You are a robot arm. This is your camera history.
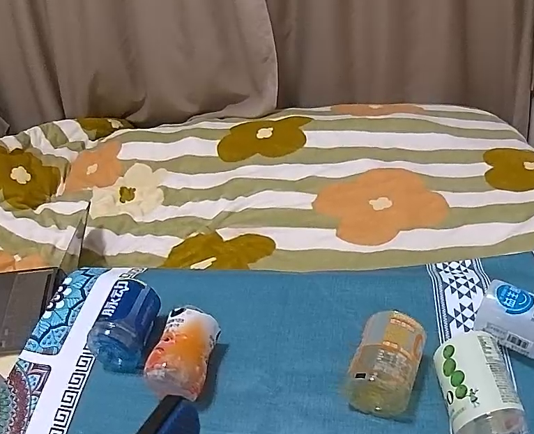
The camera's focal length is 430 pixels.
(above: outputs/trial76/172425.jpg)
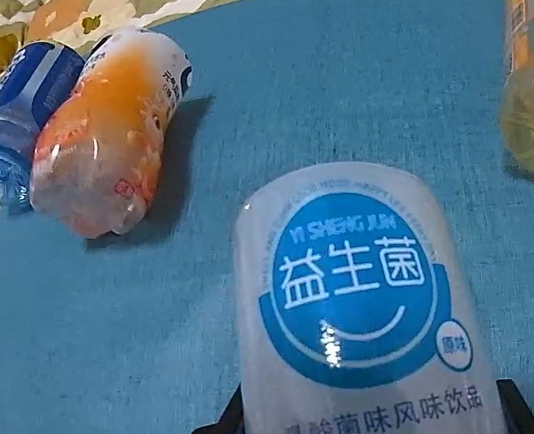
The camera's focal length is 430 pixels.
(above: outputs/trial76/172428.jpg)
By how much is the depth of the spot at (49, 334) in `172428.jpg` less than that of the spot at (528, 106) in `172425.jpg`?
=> 3.5 ft.
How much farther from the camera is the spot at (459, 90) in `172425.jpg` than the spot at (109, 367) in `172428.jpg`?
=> 4.0 ft.
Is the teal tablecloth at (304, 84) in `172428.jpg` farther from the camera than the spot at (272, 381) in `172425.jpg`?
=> No.
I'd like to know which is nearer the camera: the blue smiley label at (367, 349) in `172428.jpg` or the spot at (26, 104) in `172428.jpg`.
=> The blue smiley label at (367, 349) in `172428.jpg`.
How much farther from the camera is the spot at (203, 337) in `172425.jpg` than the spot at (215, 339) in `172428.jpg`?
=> 0.8 ft.
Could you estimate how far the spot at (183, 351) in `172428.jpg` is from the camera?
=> 0.5 ft.
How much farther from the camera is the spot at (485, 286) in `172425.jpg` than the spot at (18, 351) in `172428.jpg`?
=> 0.8 ft.
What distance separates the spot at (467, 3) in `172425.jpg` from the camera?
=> 4.0 ft.
